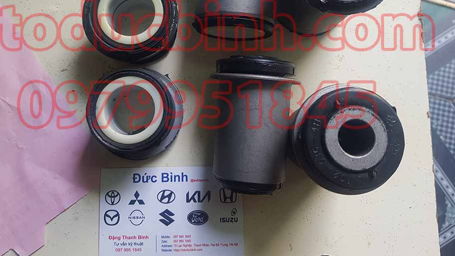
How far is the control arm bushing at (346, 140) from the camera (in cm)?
20.7
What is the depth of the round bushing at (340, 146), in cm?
20.7
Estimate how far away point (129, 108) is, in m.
0.22
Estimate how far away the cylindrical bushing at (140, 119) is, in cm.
23.6
